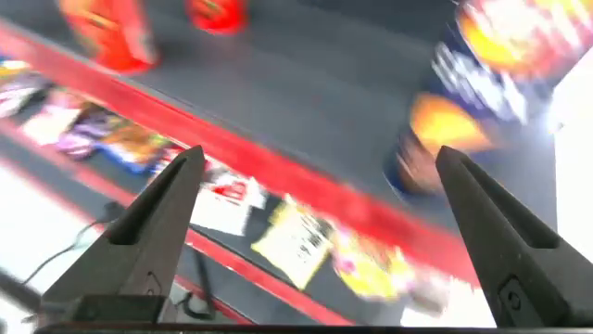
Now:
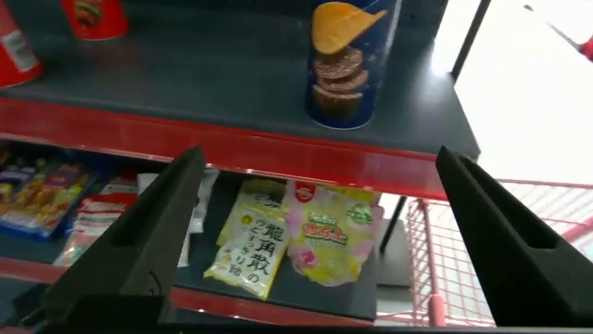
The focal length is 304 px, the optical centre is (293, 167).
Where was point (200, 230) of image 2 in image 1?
[260, 206]
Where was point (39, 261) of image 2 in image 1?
[128, 191]
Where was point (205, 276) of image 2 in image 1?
[252, 248]
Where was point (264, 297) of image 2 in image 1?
[301, 286]
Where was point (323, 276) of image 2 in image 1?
[358, 285]
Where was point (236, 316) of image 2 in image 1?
[274, 294]
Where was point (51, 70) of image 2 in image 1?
[167, 61]
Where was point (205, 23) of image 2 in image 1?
[310, 25]
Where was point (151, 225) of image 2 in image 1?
on the gripper
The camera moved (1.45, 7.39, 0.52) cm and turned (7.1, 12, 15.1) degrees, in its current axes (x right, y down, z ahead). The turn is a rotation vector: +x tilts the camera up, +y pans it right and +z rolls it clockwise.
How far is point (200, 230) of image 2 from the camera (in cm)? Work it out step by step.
In image 1: (260, 206)
Lens distortion: small
With the camera's turn undone = (260, 206) rotated by (-7.1, -12, -15.1) degrees = (210, 264)
Parallax in y = 264 − 230 = 34 px
Pixels from centre = 264 − 167 = 97 px
Depth = (focal length × move down − pixels from centre × move ahead) / parallax = (304 × 7.39 − 97 × 0.52) / 34 = (2246.56 − 50.44) / 34 = 2196.12 / 34 = 64.6 cm
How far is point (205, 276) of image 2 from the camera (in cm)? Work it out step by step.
In image 1: (252, 248)
Lens distortion: small
With the camera's turn undone = (252, 248) rotated by (-7.1, -12, -15.1) degrees = (212, 312)
Parallax in y = 312 − 276 = 36 px
Pixels from centre = 312 − 167 = 145 px
Depth = (focal length × move down − pixels from centre × move ahead) / parallax = (304 × 7.39 − 145 × 0.52) / 36 = (2246.56 − 75.4) / 36 = 2171.16 / 36 = 60.3 cm
